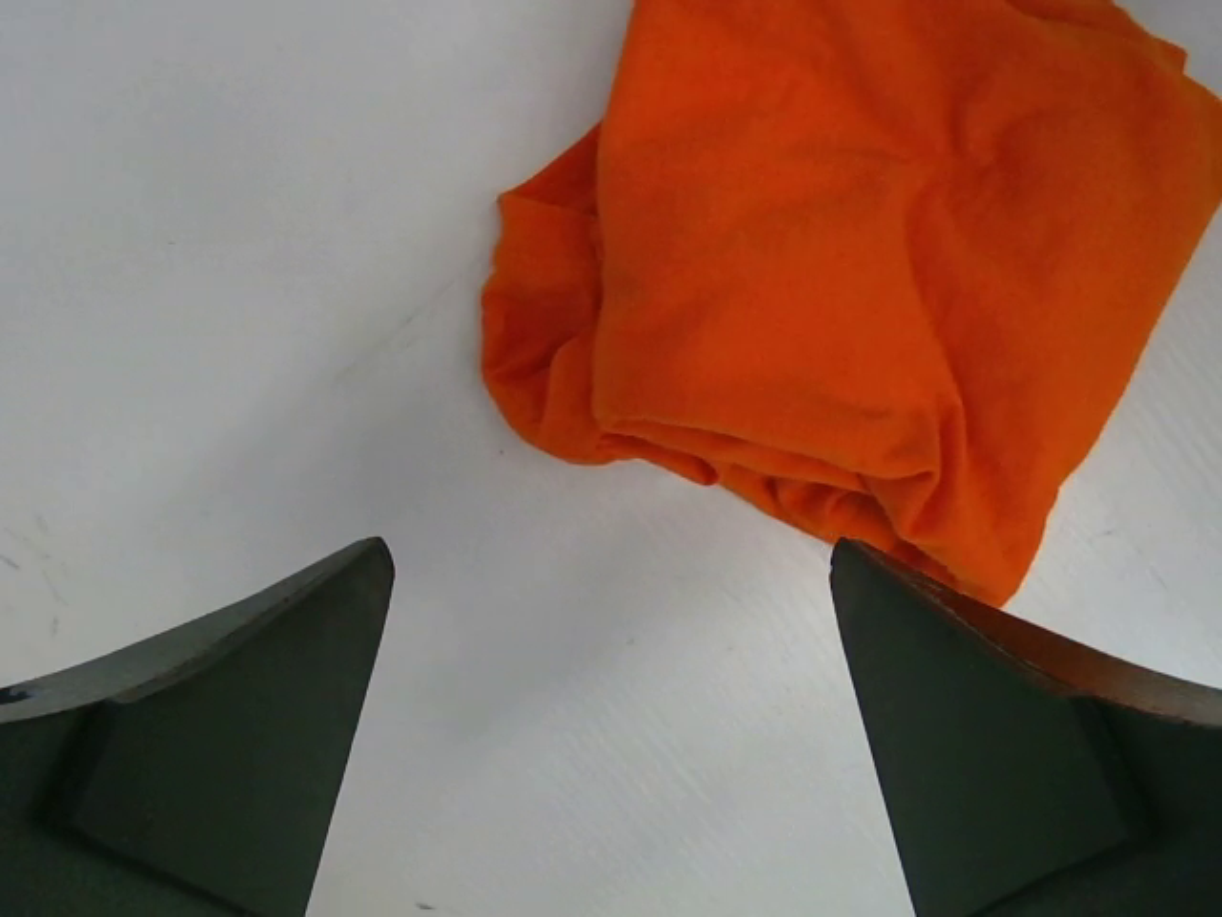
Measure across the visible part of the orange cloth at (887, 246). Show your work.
Physical size ~ 18.6 cm
Opposite edges: (576, 143), (1147, 333)
Apparent size = sqrt((1147 - 576)**2 + (333 - 143)**2) = 602 px
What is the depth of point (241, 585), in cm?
27.5
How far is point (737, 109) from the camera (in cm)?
20.1
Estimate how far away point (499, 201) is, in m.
0.24
